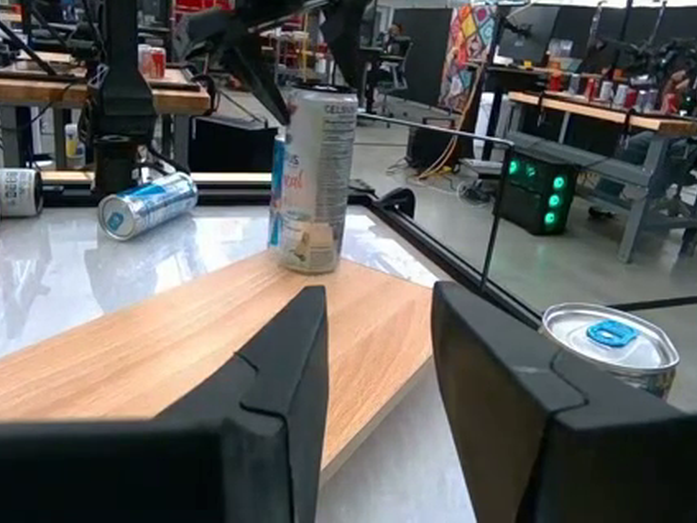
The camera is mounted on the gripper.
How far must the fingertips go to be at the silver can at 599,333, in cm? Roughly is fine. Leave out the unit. 16
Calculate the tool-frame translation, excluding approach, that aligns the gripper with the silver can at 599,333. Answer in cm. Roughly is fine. right: 11 / down: 6
